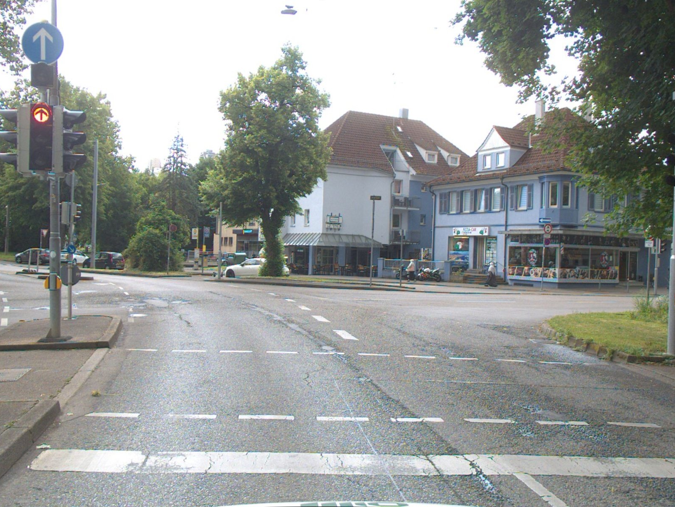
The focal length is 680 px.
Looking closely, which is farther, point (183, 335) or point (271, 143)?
point (271, 143)

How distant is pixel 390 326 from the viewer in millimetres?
14854

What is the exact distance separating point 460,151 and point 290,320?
178 ft

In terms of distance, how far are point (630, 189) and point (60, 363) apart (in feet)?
47.3

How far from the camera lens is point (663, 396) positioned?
7.98 metres

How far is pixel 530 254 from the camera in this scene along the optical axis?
45.9 meters

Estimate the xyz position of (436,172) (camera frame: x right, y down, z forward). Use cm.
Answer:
(894, -699, 6167)

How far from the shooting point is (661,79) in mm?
14090

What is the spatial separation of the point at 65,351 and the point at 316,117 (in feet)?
87.7

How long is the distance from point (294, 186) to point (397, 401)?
3296 centimetres

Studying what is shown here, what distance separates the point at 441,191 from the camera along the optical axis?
2154 inches

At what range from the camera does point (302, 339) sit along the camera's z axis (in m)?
11.7

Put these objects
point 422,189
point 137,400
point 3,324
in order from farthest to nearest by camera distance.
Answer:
point 422,189 > point 3,324 > point 137,400

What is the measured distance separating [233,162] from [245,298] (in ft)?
49.1

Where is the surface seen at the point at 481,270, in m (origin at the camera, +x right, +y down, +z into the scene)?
(10.46, 1.18, 49.72)

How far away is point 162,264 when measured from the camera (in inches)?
1711

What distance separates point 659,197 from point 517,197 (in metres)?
33.1

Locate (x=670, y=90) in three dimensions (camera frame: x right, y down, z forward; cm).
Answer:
(639, -297, 1322)

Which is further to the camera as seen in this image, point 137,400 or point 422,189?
point 422,189

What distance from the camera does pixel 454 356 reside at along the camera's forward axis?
34.7ft

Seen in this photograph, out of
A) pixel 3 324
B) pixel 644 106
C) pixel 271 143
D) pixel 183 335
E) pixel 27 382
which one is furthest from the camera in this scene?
pixel 271 143

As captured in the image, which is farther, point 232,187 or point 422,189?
point 422,189

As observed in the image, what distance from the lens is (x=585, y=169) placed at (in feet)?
50.6
